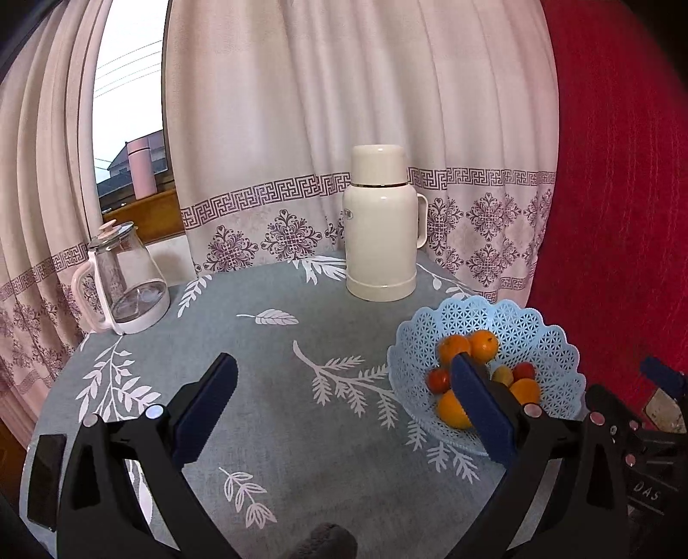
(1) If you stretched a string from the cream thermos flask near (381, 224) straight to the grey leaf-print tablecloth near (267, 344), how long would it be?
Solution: I'd say 23.8 centimetres.
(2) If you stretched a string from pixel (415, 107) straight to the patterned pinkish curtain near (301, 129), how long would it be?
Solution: I'd say 28.3 centimetres.
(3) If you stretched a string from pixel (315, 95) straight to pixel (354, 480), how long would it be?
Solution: I'd say 67.7 centimetres.
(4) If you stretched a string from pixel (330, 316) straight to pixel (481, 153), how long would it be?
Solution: I'd say 64.0 centimetres.
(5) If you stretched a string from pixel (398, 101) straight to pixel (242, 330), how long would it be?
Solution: I'd say 61.8 centimetres.
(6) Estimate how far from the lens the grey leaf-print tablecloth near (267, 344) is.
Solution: Around 35.1 centimetres.
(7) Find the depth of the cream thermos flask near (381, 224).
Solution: It's 38.3 centimetres away.
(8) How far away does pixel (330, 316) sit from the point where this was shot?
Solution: It's about 40.2 centimetres away.
